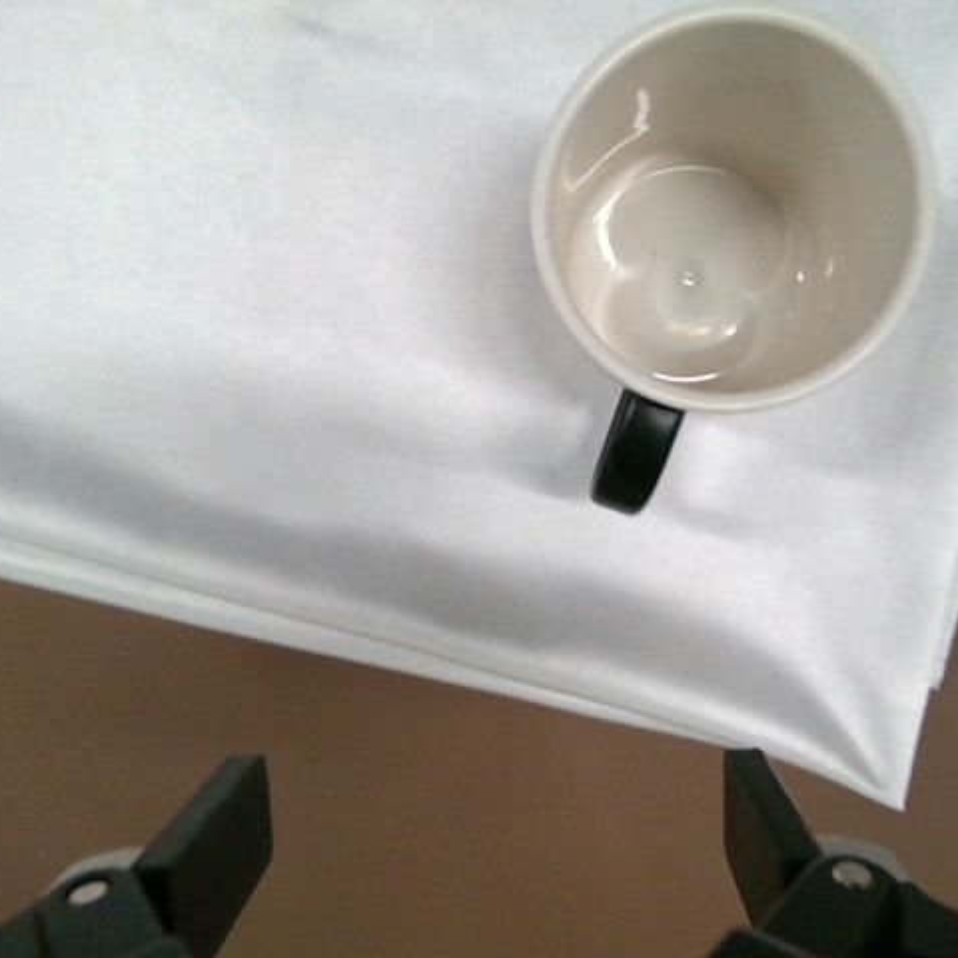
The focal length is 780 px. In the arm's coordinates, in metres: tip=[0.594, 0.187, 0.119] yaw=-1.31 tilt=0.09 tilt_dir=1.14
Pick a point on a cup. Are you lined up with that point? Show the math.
Cup: at (733, 188)
Spot straight below the gripper: (535, 638)
Gap right in the image: about 0.068 m
Gap up in the image: about 0.151 m
Image right, in the arm's axes = (cos(yaw), sin(yaw)) = (cos(-1.31), sin(-1.31)) = (0.258, -0.966)
Image up, in the arm's axes = (-sin(yaw), cos(yaw)) = (0.966, 0.258)
Move = gap right * image right + gap up * image up = 0.068 * (0.258, -0.966) + 0.151 * (0.966, 0.258) = (0.163, -0.027) m
New position = tip + move = (0.594, 0.187) + (0.163, -0.027) = (0.757, 0.160) m
Length of the move = sqrt(0.163^2 + (-0.027)^2) = 0.165 m
Lined up (within 0.02 m)? 0.165 >= 0.02, so no
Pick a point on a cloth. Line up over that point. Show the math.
Cloth: at (250, 378)
Spot straight below the gripper: (535, 638)
Gap right in the image: about -0.099 m
Gap up in the image: about 0.092 m
Image right, in the arm's axes = (cos(yaw), sin(yaw)) = (cos(-1.31), sin(-1.31)) = (0.258, -0.966)
Image up, in the arm's axes = (-sin(yaw), cos(yaw)) = (0.966, 0.258)
Move = gap right * image right + gap up * image up = -0.099 * (0.258, -0.966) + 0.092 * (0.966, 0.258) = (0.063, 0.119) m
New position = tip + move = (0.594, 0.187) + (0.063, 0.119) = (0.657, 0.306) m
Length of the move = sqrt(0.063^2 + 0.119^2) = 0.135 m
Lined up before moving (within 0.02 m)? 0.135 >= 0.02, so no
